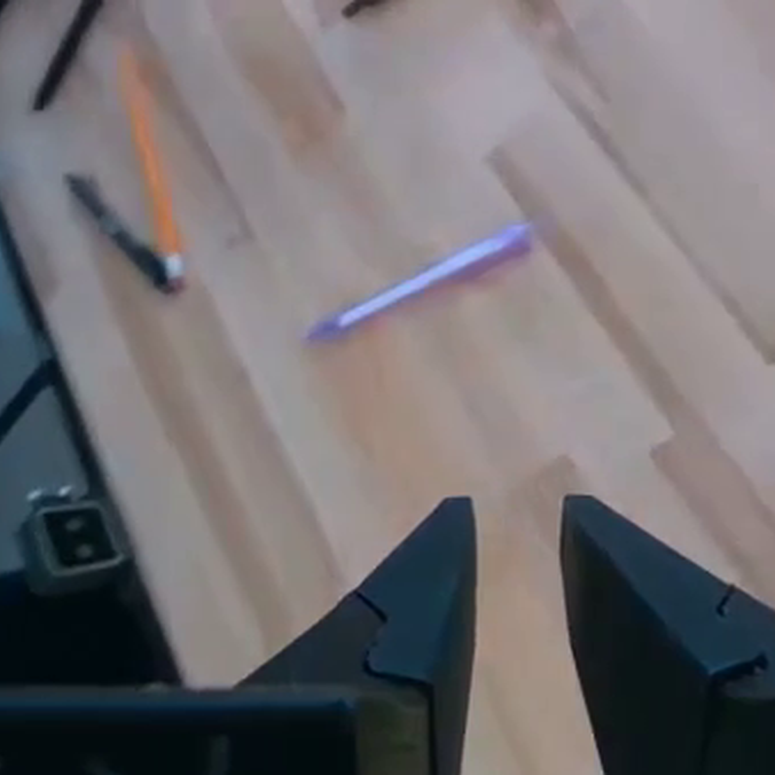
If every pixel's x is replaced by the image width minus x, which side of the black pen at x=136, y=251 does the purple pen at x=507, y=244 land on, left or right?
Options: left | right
left
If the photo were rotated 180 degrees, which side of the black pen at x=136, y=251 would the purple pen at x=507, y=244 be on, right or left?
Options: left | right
left
